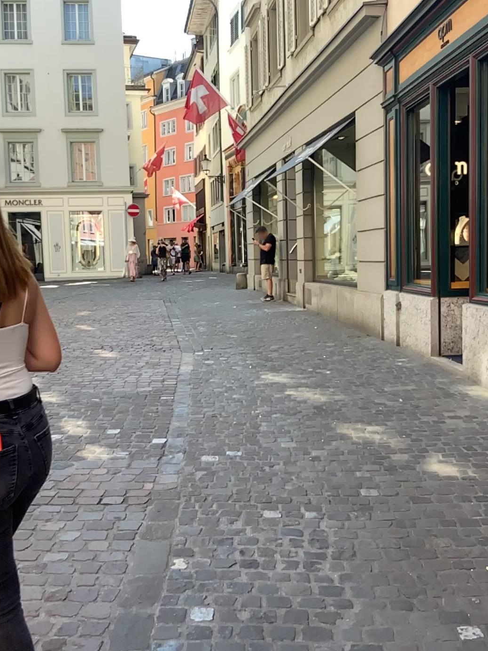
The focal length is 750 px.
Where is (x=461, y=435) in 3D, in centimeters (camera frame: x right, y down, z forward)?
(136, 69, 475)

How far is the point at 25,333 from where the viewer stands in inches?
73.6

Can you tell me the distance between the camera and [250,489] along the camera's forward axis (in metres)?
3.91

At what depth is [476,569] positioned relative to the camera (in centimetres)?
293

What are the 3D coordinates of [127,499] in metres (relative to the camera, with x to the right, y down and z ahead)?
(-0.59, 0.87, 3.79)

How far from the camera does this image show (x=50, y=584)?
9.41 ft

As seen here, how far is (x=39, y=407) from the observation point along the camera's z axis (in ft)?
6.24

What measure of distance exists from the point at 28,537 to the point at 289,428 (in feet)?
6.93

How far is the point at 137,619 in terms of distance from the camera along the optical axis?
260 cm

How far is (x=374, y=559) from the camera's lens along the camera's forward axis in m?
3.06

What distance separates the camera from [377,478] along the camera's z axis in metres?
4.05

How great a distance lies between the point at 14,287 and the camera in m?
1.79

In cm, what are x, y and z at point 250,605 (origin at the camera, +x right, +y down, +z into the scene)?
(2, 100, 270)
